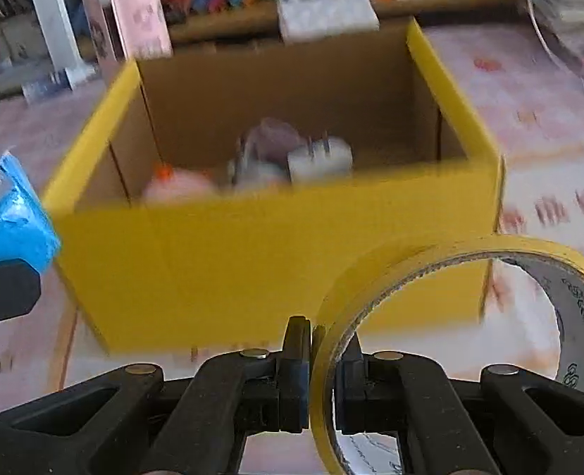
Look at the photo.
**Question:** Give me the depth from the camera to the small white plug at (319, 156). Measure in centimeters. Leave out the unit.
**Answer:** 37.6

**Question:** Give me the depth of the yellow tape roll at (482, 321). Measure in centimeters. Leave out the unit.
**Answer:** 30.8

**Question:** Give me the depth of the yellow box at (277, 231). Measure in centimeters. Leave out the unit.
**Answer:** 25.5

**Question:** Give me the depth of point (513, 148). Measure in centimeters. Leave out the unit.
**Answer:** 44.6

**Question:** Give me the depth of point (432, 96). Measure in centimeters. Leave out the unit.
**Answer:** 34.4

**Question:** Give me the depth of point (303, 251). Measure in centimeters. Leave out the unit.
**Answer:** 26.4

